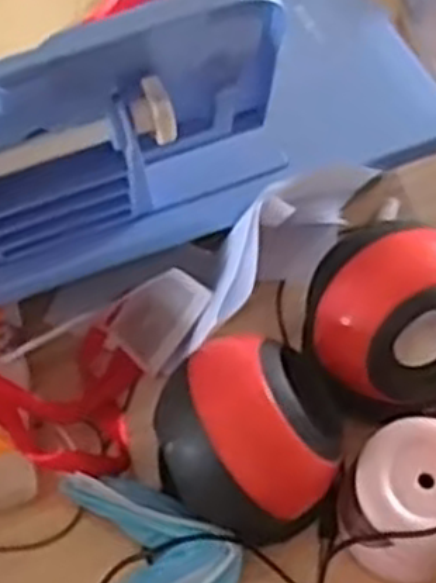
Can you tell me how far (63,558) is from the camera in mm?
573

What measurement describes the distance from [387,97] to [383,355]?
0.17 metres

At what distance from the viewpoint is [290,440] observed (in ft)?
1.69

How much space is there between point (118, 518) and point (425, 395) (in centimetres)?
17.9

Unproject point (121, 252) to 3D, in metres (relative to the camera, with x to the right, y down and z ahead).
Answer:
(-0.056, -0.022, 0.596)

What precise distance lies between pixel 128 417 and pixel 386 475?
0.16 m

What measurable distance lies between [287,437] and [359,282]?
0.301 feet

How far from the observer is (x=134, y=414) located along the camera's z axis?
604mm

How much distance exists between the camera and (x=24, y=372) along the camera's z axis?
601 millimetres

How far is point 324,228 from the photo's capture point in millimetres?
635

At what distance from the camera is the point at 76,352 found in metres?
0.62

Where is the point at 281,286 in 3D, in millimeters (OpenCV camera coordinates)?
(39, -3, 639)

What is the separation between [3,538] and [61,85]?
0.26 m

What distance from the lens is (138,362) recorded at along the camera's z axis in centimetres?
62.3

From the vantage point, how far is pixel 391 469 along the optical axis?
511 millimetres

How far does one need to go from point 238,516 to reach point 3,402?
145 mm

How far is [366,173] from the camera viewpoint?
0.58 m

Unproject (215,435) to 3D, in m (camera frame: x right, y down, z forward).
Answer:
(-0.001, 0.071, 0.511)
